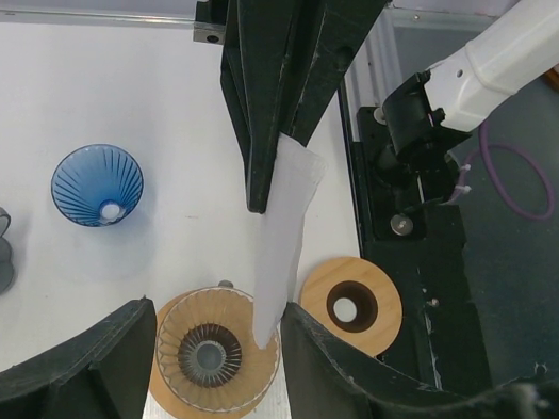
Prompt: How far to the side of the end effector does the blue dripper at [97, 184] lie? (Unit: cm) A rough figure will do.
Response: Around 15 centimetres left.

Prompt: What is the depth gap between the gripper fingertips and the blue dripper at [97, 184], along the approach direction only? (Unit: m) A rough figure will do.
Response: 0.29 metres more.

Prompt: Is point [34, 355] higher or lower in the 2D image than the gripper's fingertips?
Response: Point [34, 355] is lower in the 2D image.

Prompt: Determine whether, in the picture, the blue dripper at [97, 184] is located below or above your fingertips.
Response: In the picture, the blue dripper at [97, 184] is above the fingertips.

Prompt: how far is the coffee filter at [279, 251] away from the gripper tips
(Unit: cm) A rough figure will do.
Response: It's 4 centimetres.

